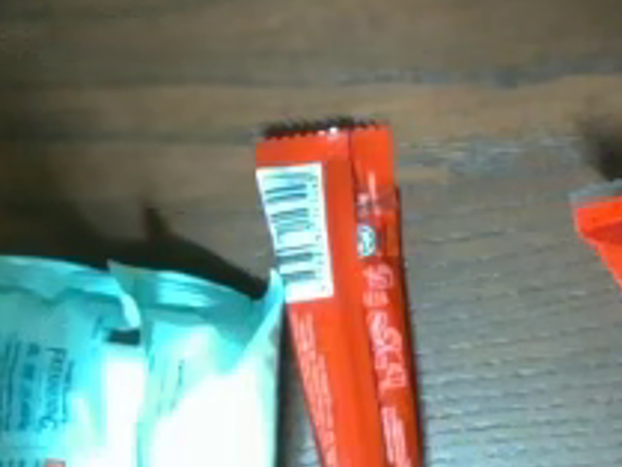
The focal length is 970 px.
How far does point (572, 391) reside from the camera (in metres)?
0.229

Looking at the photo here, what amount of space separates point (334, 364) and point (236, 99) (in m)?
0.071

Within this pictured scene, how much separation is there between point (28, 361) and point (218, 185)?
0.062 m

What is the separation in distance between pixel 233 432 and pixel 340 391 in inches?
1.05

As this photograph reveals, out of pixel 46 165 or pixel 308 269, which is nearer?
pixel 308 269

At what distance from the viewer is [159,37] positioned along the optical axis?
0.823 feet

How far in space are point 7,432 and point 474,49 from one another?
0.145 m

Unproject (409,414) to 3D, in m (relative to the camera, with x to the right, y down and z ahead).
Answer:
(0.024, 0.044, 0.237)

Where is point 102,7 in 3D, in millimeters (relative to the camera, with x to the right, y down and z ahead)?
(-53, -59, 254)

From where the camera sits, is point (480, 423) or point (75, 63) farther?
point (75, 63)

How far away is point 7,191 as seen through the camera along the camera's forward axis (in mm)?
262

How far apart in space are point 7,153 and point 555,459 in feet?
0.525

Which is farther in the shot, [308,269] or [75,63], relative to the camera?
[75,63]

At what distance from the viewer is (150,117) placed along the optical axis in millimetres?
252

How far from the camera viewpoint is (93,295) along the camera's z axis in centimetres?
24.3

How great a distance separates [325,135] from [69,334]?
77 millimetres

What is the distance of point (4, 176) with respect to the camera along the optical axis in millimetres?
262

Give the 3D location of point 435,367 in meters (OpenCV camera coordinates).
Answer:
(0.031, 0.032, 0.236)

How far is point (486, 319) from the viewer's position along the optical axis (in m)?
0.233

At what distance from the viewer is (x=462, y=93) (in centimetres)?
23.2

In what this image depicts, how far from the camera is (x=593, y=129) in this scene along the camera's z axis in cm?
22.5
